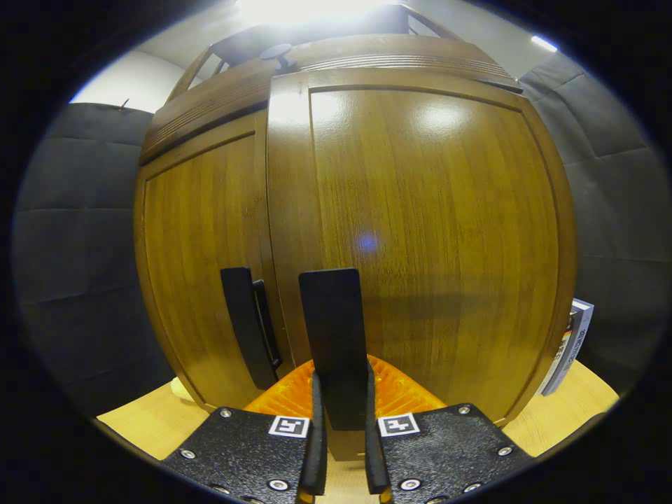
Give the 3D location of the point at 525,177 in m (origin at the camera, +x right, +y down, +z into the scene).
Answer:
(0.167, -0.078, 0.136)

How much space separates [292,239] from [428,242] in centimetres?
10.5

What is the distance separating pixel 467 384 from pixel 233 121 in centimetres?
40.6

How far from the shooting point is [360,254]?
0.562ft

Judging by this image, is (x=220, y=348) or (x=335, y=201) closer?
(x=335, y=201)

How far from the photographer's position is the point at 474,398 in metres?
0.162

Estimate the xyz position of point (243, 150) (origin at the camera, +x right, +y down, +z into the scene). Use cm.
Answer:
(-9.3, -11.6, 19.1)

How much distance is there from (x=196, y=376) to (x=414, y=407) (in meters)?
0.346

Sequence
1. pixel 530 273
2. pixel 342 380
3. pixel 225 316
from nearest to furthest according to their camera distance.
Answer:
pixel 342 380
pixel 530 273
pixel 225 316

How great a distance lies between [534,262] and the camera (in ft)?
0.465

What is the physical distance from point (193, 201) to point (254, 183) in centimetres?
8.7

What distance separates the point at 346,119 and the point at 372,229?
113mm

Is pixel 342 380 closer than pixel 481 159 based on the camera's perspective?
Yes

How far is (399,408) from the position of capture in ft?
0.233

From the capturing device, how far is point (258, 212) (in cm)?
18.8

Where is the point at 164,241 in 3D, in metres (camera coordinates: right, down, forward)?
(-0.221, -0.016, 0.229)

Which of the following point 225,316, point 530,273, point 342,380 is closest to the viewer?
point 342,380

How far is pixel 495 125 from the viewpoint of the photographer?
0.137 metres

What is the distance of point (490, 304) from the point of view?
6.03 inches

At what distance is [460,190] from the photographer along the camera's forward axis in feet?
0.497

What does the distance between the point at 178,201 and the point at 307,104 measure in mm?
191

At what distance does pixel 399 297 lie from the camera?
0.551 ft
